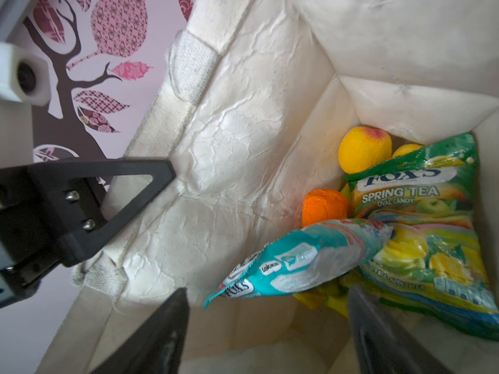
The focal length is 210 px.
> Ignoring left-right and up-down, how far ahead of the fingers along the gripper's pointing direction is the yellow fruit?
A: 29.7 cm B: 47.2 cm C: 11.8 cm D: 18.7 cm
D
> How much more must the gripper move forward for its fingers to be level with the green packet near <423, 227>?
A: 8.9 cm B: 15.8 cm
A
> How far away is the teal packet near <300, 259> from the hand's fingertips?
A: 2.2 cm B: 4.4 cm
B
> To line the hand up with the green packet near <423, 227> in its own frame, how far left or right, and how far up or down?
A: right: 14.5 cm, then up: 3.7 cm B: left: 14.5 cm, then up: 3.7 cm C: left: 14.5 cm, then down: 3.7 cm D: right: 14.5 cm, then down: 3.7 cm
D
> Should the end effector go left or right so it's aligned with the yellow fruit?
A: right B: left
A
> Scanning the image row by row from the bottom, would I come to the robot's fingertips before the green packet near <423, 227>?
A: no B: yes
B
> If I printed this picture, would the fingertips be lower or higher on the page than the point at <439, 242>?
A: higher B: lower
B
